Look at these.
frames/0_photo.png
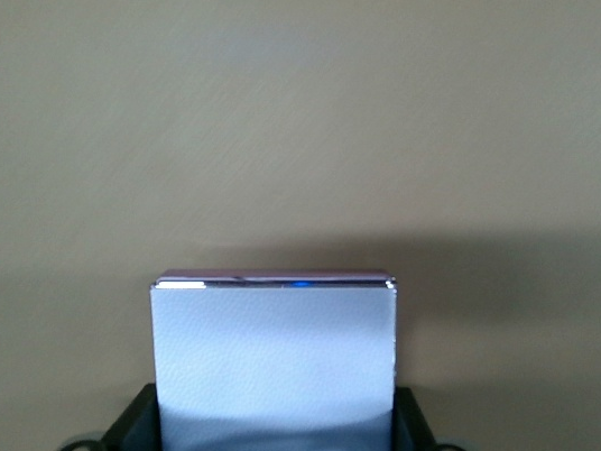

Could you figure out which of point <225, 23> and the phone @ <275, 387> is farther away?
point <225, 23>
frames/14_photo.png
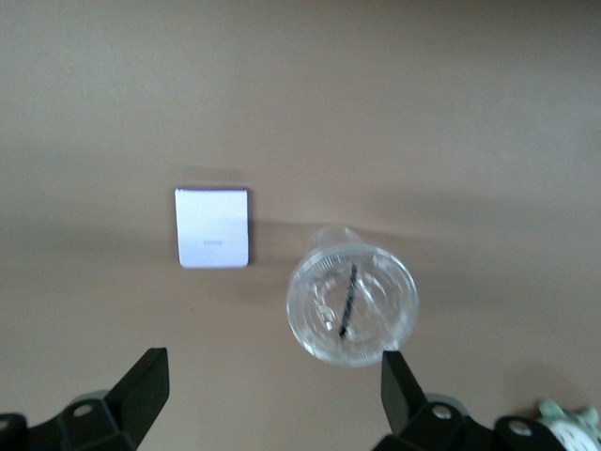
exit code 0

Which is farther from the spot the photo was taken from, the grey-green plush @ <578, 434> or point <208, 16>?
the grey-green plush @ <578, 434>
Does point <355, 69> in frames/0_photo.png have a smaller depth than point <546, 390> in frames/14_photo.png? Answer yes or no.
yes
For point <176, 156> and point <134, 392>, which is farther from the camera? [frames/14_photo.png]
point <176, 156>
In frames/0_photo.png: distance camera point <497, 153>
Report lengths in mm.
144 millimeters
